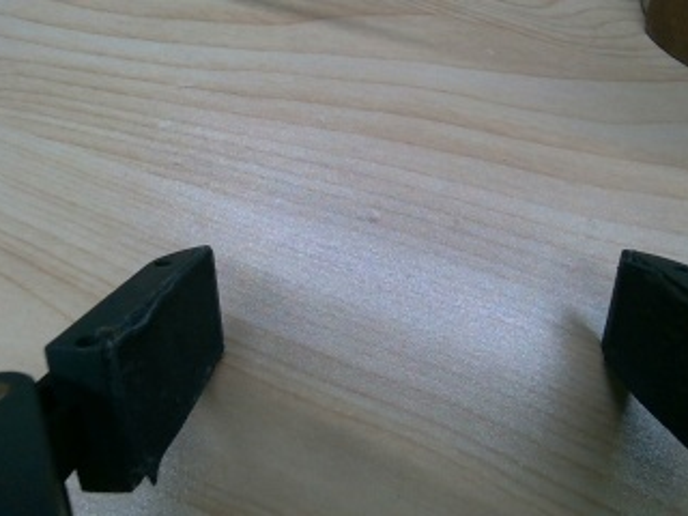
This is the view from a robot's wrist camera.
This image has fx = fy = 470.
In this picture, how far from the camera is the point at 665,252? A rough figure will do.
Approximately 11 cm
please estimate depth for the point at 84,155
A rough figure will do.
Approximately 13 cm
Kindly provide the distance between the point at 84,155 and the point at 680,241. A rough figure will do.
Approximately 15 cm
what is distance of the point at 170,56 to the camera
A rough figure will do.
Approximately 14 cm
